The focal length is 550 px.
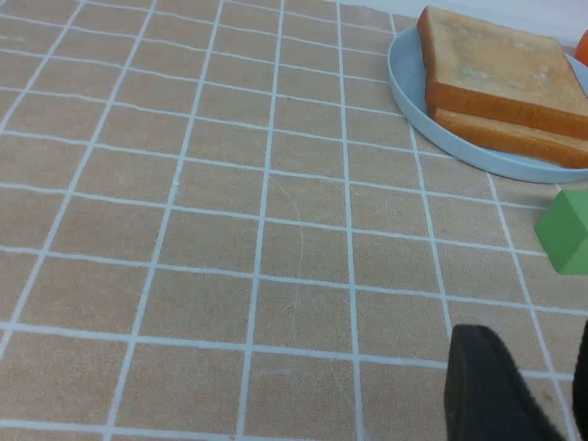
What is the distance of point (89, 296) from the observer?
24.9 cm

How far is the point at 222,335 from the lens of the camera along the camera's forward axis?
9.66 inches

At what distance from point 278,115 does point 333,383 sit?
19.0cm

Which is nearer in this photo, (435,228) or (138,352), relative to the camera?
(138,352)

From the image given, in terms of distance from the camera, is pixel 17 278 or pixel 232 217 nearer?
pixel 17 278

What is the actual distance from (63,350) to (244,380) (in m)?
0.074

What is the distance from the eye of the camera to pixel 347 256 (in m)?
0.289

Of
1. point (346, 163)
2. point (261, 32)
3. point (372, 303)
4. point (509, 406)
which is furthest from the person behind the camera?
point (261, 32)

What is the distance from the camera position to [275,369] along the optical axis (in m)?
0.238

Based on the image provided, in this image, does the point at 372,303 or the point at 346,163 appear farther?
the point at 346,163

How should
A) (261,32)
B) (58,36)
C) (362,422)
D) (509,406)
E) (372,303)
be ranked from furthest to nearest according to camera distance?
(261,32), (58,36), (372,303), (362,422), (509,406)

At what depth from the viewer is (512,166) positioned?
34.7 centimetres

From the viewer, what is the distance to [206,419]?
0.718ft

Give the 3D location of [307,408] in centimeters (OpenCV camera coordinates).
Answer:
(0.5, 7.8, 22.8)

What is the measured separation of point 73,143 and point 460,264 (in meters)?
0.223

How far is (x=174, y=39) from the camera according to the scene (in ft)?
1.329

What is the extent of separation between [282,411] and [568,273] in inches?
7.26

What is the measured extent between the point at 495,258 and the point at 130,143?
8.53 inches

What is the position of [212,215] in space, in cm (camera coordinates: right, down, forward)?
(-4.3, -0.2, 29.4)

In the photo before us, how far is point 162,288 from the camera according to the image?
258mm

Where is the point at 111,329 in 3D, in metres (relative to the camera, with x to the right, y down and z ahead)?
(-0.077, 0.047, 0.240)

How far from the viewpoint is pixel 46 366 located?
224mm

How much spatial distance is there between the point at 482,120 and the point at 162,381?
0.860 feet
